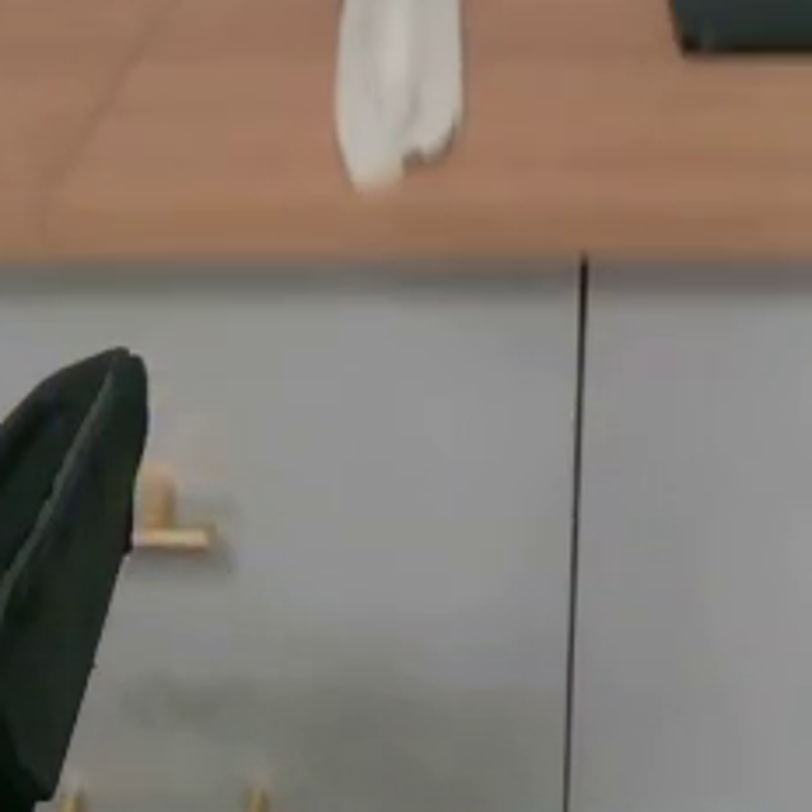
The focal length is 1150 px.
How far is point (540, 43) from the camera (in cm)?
39.6
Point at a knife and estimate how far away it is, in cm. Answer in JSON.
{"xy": [397, 50], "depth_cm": 37.1}
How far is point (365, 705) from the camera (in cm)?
54.1
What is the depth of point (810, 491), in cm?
41.0
